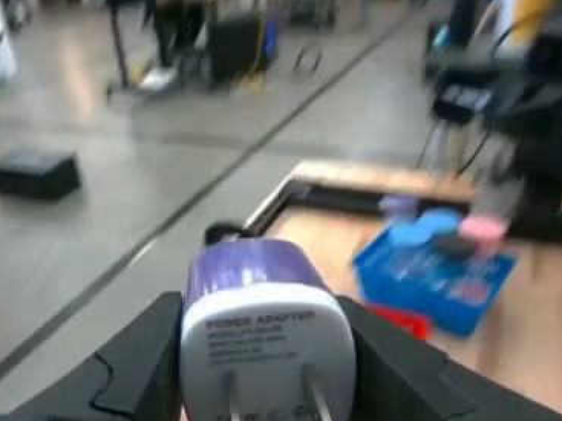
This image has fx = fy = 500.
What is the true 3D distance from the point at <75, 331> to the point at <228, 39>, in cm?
259.0
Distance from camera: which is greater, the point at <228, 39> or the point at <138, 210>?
point at <228, 39>
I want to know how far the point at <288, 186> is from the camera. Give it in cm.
87.5
